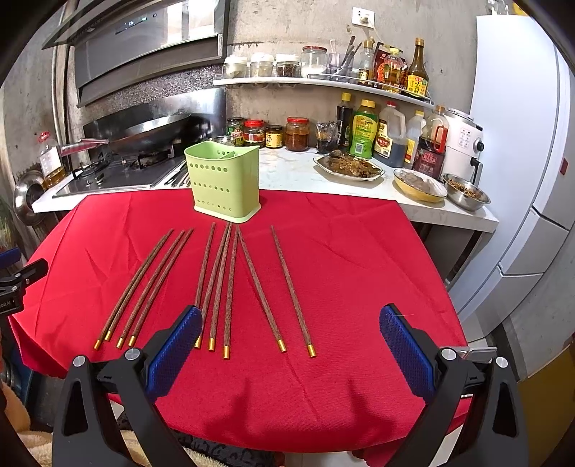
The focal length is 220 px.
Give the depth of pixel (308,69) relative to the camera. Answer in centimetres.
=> Maybe 57.5 centimetres.
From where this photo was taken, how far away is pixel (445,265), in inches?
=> Roughly 32.7 inches from the viewpoint.
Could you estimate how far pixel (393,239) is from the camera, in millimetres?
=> Around 406 millimetres.
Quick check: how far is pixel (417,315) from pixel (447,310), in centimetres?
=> The distance is about 6.5 centimetres.
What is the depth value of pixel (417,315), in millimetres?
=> 275 millimetres.
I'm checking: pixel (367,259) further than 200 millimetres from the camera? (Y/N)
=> Y
